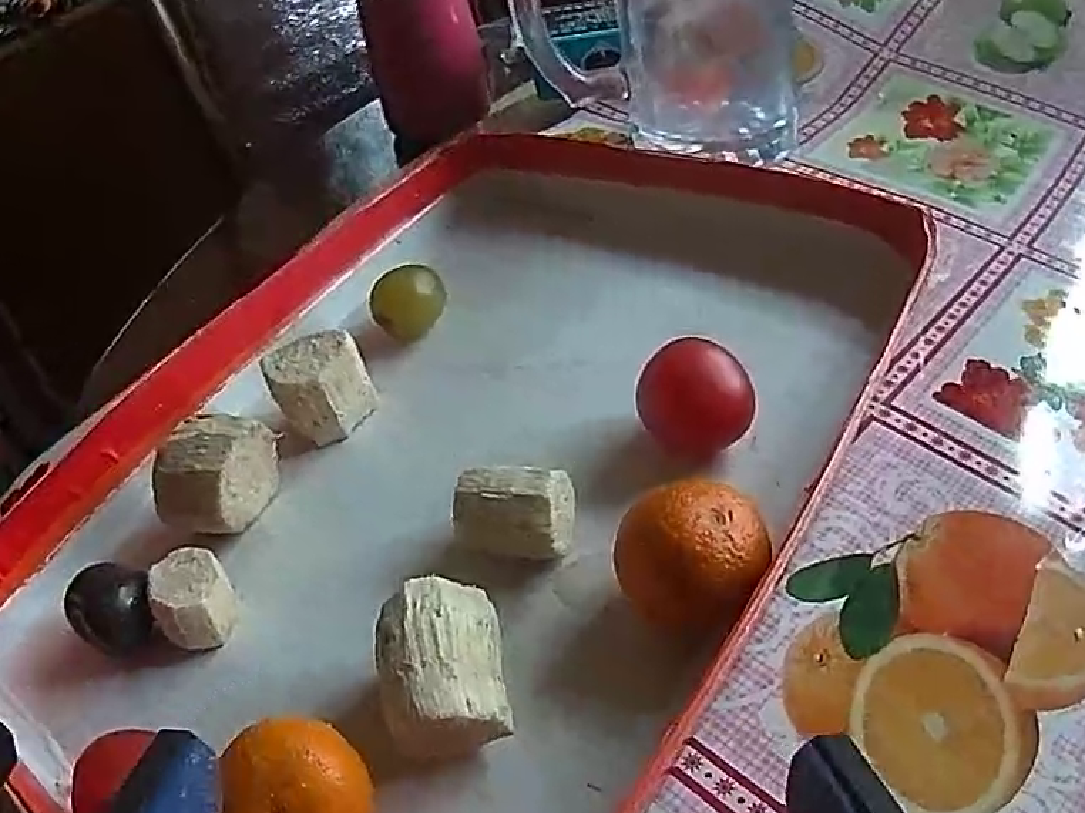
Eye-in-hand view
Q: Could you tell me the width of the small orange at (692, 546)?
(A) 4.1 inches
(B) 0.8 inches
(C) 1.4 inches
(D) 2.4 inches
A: C
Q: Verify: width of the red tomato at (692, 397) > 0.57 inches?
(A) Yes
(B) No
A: A
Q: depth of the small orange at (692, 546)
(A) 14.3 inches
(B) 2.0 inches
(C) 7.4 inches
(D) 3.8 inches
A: C
